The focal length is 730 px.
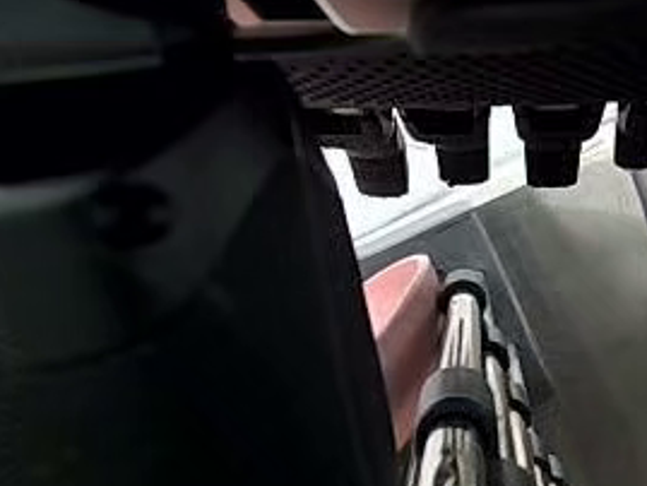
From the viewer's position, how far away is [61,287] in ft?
0.164

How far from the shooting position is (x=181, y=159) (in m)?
0.051

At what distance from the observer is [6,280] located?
0.163 ft

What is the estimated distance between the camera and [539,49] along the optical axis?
64 mm

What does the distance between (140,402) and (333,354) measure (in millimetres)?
14

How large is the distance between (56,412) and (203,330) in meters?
0.010

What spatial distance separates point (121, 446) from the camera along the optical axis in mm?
52

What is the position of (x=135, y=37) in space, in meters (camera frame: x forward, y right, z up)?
(0.056, -0.012, 0.014)

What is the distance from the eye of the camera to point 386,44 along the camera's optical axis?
2.54 inches

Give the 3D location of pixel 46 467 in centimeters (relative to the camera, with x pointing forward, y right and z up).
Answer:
(5.2, -1.8, -1.5)

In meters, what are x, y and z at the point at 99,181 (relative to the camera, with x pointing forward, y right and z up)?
(0.050, -0.013, 0.004)

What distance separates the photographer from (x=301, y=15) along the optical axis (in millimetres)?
61

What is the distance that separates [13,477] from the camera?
0.053m

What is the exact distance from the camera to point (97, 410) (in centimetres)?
5.2
